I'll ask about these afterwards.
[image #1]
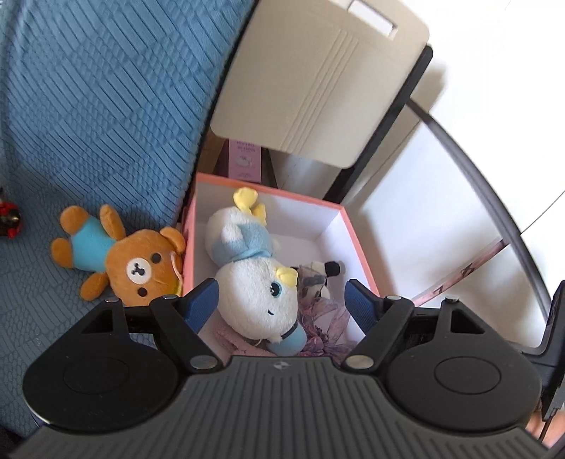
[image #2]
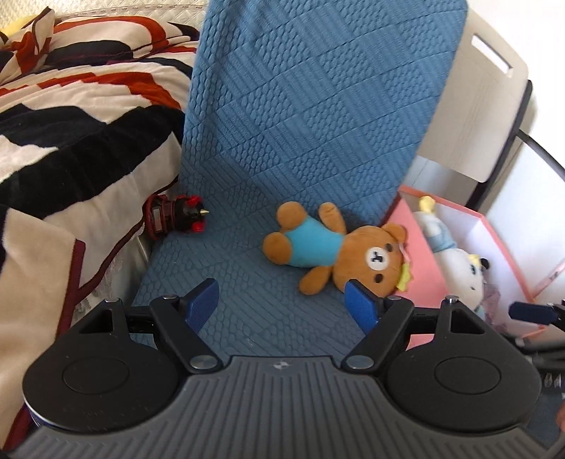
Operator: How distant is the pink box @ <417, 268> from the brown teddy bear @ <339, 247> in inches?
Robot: 5.0in.
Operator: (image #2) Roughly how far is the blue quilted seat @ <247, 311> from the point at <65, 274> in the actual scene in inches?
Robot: 9.9in.
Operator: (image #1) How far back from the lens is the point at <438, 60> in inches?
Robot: 18.1in.
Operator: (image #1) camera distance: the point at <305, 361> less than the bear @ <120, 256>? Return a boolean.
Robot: True
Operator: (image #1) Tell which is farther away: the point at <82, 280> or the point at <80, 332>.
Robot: The point at <82, 280>.
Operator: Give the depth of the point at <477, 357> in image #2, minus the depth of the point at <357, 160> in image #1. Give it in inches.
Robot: -18.0in.
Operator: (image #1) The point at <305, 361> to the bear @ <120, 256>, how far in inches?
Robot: 13.7in.
